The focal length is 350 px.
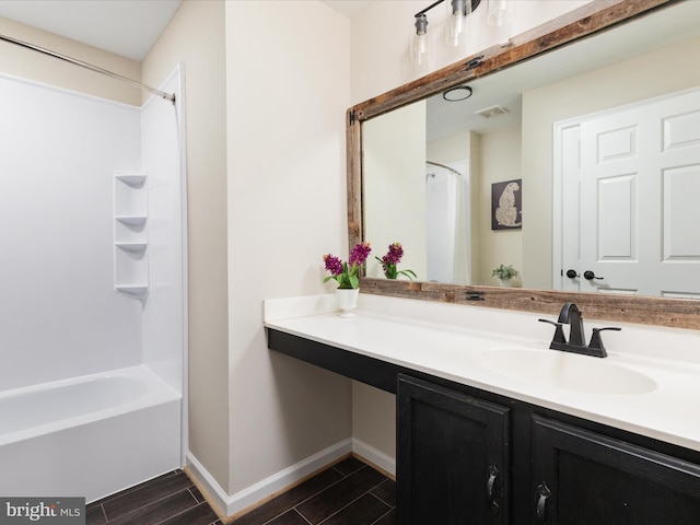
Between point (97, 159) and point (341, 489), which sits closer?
point (341, 489)

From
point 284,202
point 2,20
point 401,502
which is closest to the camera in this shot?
point 401,502

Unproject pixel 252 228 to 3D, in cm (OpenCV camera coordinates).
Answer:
(-46, -16, 167)

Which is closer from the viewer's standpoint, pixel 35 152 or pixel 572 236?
pixel 572 236

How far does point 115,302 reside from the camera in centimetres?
257

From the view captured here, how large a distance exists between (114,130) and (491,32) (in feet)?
8.23

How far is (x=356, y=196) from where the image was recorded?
6.75 ft

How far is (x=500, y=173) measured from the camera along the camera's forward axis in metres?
1.47

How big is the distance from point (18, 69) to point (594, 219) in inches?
127

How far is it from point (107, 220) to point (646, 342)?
10.0ft

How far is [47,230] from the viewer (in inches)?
89.9

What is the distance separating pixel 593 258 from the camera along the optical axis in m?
1.26

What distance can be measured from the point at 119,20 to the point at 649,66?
2.69 m

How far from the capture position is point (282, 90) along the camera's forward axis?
179 cm

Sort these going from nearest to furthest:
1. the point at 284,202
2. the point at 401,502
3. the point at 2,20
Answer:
the point at 401,502, the point at 284,202, the point at 2,20

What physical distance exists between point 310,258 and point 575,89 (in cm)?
136

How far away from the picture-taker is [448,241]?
166 centimetres

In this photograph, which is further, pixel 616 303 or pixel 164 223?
pixel 164 223

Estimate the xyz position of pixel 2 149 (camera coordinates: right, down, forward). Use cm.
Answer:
(-208, -68, 213)

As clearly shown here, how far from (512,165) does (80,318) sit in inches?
110

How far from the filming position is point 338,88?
2053mm

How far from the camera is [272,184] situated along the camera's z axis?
1.75m

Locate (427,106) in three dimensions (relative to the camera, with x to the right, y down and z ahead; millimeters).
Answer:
(373, -755, 1718)
